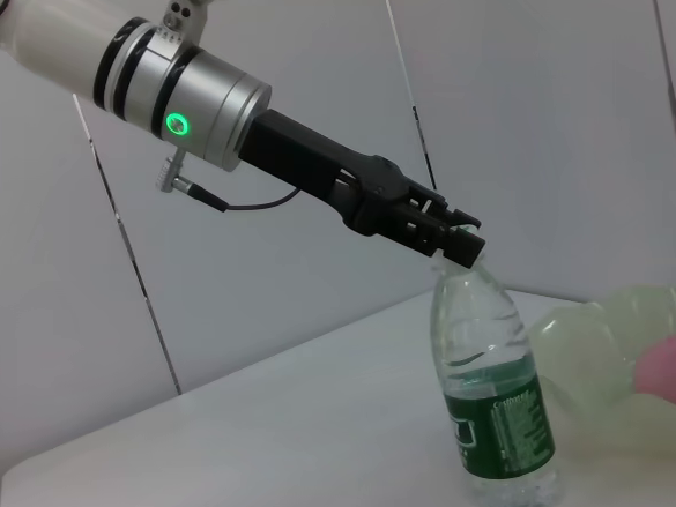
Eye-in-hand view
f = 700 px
Which of the spot at (x=67, y=496) and the spot at (x=276, y=363) is at the front, depth-wise? Reply in plain English.
The spot at (x=67, y=496) is the nearer one.

how far away is the spot at (x=57, y=440) from the camera in this shot
Reply in plain English.
Somewhere near 31.7 inches.

So how far away from us is the spot at (x=356, y=47) in this picture? Reply in plain English.
Around 34.6 inches.

